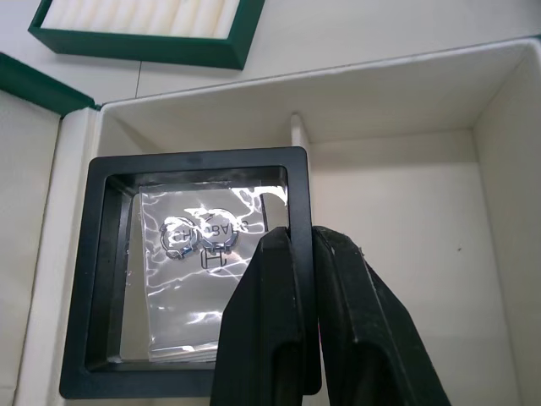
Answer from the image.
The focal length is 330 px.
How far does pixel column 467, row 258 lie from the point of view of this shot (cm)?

14.7 centimetres.

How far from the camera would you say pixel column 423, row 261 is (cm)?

15.1 centimetres.

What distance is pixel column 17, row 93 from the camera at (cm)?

12.6 centimetres.

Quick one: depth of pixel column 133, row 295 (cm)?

10.7 centimetres.

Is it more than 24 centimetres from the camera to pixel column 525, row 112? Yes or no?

No.

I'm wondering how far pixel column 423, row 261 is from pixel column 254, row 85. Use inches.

4.2 inches.

